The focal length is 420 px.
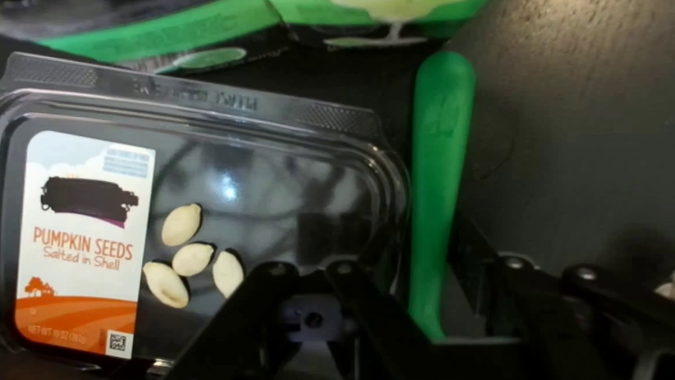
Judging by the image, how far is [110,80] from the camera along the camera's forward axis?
0.17m

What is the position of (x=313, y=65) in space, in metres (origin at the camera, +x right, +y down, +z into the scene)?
(-0.010, -0.050, 0.172)

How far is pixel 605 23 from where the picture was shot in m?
0.16

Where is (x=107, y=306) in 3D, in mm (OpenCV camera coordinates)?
(-101, 51, 188)

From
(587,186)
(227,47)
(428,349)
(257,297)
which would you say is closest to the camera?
(428,349)

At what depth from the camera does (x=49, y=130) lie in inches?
7.04

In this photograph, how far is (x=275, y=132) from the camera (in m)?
0.17

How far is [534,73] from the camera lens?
0.17 m

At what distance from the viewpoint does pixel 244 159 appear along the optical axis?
177 millimetres

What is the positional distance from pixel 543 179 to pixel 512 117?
0.03 m

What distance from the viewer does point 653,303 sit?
0.340 feet

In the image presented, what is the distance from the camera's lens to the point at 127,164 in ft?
0.59

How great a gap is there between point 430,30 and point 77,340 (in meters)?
0.20

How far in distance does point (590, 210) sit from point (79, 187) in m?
0.21

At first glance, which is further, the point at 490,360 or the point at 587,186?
the point at 587,186

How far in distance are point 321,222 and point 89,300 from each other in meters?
0.11

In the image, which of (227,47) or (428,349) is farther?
(227,47)

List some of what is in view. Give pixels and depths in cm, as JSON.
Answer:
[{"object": "green spoon", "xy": [440, 141], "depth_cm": 16.3}]
